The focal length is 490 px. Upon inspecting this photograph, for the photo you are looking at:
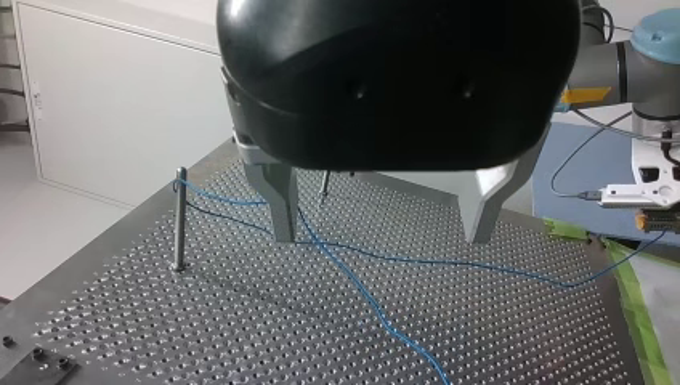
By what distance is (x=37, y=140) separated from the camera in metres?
1.85

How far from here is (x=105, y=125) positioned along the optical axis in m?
1.75

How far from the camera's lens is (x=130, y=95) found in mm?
1663

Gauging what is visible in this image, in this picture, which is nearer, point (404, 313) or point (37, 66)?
point (404, 313)

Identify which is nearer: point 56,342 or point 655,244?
point 56,342

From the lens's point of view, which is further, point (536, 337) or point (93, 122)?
point (93, 122)

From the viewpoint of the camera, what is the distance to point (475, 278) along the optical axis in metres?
0.80

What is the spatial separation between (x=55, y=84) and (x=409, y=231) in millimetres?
1481

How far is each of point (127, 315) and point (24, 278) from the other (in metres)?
1.17

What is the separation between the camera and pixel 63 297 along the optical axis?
1.950 ft

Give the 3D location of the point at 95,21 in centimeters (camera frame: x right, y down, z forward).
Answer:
(-79.9, -59.4, 156.2)

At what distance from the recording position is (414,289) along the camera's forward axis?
743 mm

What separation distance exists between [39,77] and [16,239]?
57.0cm

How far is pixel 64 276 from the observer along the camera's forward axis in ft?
2.05

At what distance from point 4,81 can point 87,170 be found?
1.932 ft

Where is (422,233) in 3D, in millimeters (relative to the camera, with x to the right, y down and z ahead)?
(141, 47, 889)

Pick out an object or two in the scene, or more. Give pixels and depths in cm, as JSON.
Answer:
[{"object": "upright post", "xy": [178, 217], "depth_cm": 63.6}]

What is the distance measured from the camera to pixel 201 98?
160.4 cm
